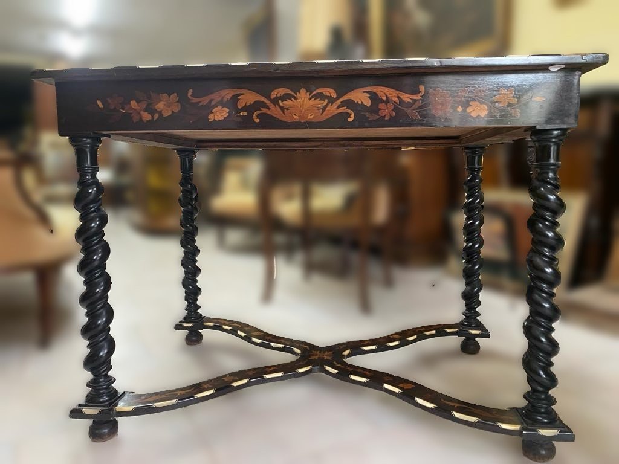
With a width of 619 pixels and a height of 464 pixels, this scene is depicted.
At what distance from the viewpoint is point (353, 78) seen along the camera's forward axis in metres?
0.81

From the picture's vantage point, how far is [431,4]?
8.20 ft

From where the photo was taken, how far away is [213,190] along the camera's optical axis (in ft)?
7.70

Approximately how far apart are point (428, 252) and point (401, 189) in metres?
0.40

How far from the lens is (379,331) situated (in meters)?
1.76

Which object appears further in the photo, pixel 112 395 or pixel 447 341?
pixel 447 341

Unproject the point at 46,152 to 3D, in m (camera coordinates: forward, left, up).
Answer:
(1.74, 1.03, 0.31)

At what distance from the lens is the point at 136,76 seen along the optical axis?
0.84 m

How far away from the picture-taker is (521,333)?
1626 millimetres

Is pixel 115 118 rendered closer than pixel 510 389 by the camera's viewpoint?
Yes

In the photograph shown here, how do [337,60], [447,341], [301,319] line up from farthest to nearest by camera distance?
[301,319] > [447,341] > [337,60]

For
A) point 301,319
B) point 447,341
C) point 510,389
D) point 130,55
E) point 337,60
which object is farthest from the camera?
point 130,55

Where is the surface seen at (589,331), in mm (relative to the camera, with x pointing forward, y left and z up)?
(1614, -1018, -363)

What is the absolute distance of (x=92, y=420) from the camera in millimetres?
1030

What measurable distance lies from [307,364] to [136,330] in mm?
861

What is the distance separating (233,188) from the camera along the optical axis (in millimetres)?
2324

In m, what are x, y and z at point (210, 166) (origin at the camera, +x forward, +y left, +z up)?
(2.36, 0.53, 0.35)

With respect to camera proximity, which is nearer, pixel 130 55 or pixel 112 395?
pixel 112 395

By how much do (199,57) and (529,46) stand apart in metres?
1.69

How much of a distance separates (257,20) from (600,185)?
1.94m

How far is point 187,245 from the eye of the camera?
1.44 meters

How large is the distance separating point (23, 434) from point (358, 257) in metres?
1.87

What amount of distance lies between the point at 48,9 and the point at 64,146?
877 millimetres
